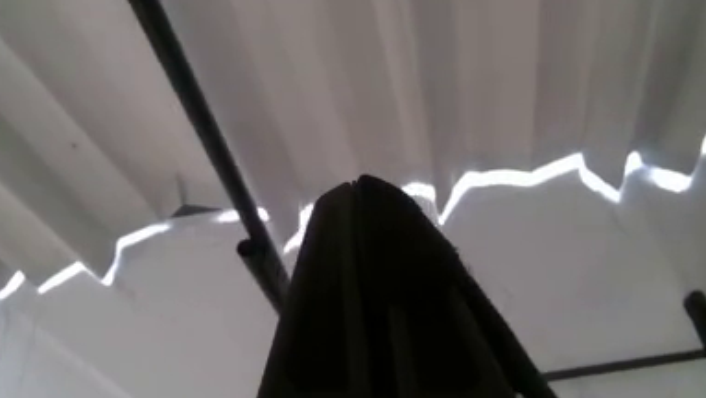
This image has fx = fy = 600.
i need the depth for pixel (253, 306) About 1.45 m.
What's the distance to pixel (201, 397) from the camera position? I'd estimate 1.33 m.
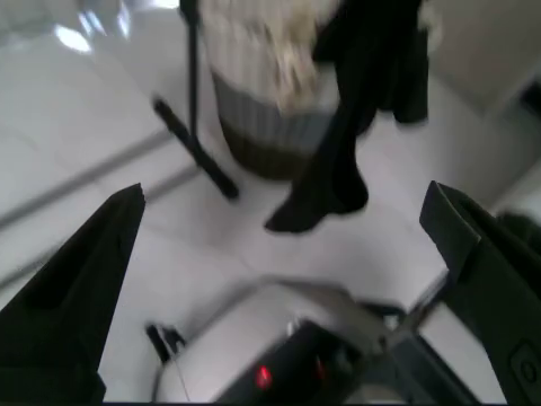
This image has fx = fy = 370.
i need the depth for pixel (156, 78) About 1.17 m.
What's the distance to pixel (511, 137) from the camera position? I'd estimate 1.35 m.
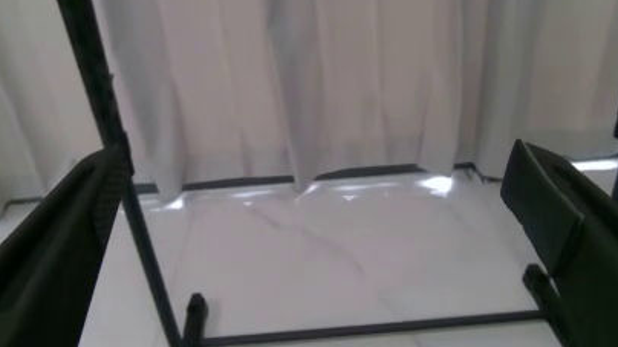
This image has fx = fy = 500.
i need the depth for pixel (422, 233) About 1.24 m.
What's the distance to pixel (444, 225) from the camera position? I'd estimate 1.26 m.
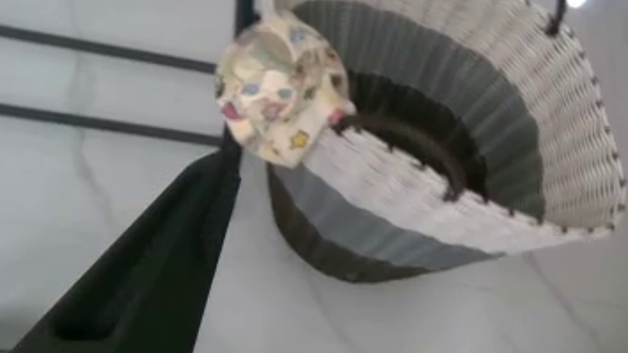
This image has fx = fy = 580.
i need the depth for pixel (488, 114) About 0.89 m.
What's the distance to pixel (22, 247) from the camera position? I'd estimate 0.95 m.
